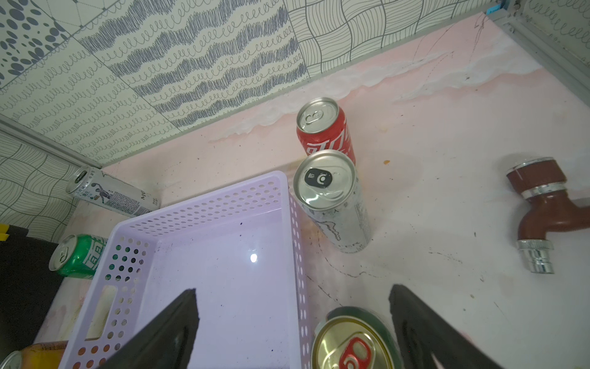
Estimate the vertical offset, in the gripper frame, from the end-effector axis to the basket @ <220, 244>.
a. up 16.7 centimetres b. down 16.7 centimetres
b.
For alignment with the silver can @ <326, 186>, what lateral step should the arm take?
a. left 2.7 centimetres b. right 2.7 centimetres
b.
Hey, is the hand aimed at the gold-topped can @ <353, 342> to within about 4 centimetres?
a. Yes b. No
b.
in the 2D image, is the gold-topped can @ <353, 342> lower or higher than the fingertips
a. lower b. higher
a.
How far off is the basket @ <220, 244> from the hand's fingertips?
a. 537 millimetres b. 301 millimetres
b.
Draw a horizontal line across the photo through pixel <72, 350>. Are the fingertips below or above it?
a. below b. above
b.
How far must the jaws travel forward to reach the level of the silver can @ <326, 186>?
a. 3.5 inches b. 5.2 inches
a.
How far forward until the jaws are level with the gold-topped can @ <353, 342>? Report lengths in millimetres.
18 millimetres
